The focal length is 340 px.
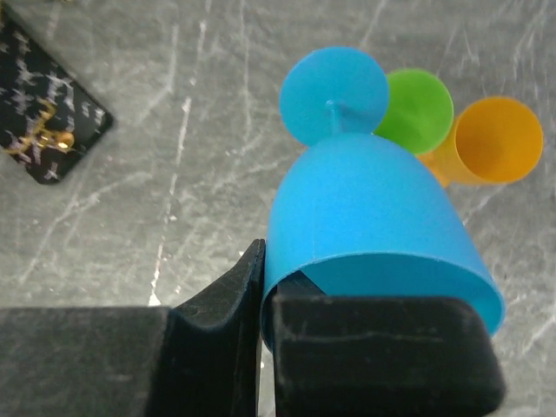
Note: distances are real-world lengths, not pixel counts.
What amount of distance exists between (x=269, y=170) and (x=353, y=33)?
0.233m

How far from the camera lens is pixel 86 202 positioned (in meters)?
0.495

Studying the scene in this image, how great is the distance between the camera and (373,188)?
0.367 feet

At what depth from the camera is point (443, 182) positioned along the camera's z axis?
47.9cm

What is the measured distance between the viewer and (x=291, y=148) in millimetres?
489

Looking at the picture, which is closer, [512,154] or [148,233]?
[512,154]

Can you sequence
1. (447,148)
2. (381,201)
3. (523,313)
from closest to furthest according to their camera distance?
(381,201) → (447,148) → (523,313)

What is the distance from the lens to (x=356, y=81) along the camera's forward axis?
21.3 centimetres

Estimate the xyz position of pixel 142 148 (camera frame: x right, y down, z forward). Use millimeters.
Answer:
(-207, -83, 495)

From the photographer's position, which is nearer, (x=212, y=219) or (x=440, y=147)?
(x=440, y=147)

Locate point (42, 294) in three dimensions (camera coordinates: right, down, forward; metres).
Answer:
(-0.355, 0.129, 0.495)

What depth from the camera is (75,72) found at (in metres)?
0.500

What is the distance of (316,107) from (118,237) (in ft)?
1.281

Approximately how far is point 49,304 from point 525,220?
27.40 inches

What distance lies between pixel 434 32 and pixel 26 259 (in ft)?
2.233

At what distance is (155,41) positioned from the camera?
0.498m

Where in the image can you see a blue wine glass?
(366,208)

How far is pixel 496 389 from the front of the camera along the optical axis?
35 mm
